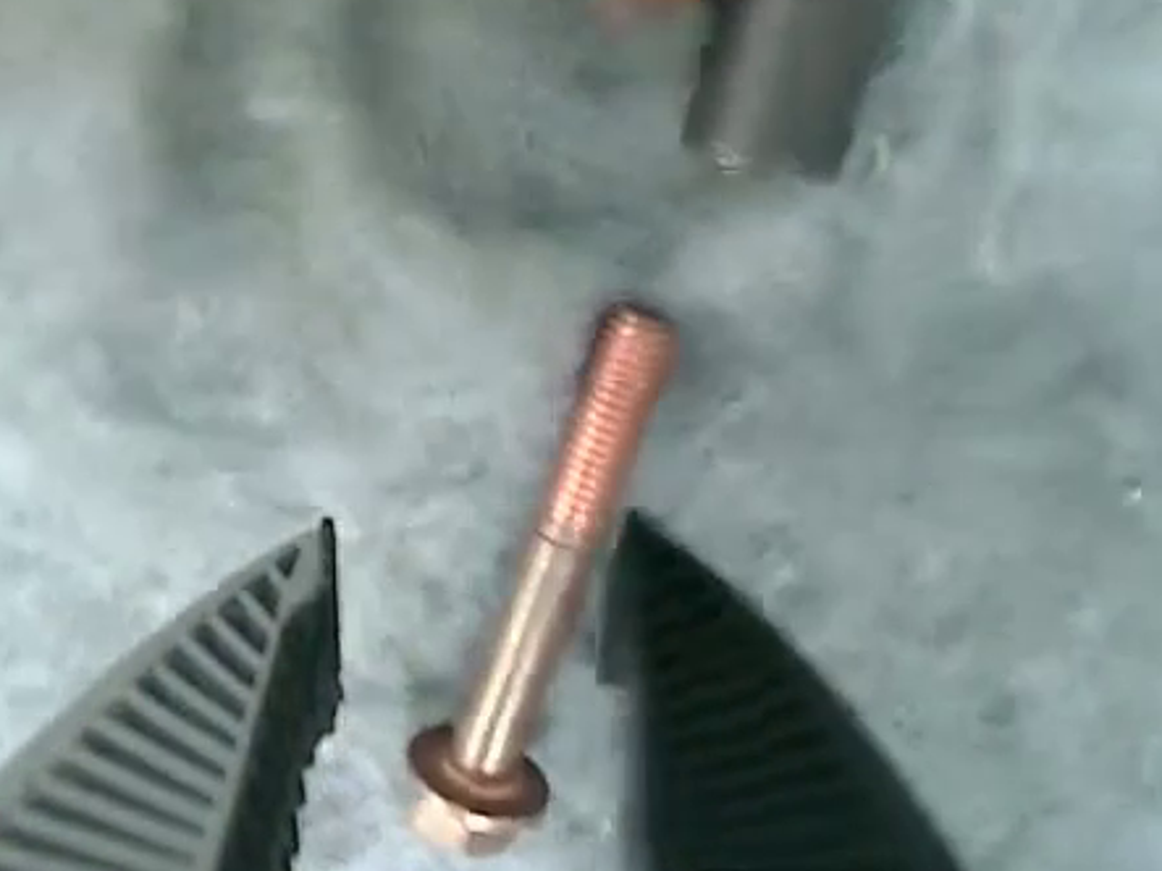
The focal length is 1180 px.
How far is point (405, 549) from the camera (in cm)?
16.5
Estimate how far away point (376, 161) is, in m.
0.145
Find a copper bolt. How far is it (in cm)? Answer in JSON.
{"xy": [483, 788], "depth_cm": 16.2}
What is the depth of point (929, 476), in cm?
15.0
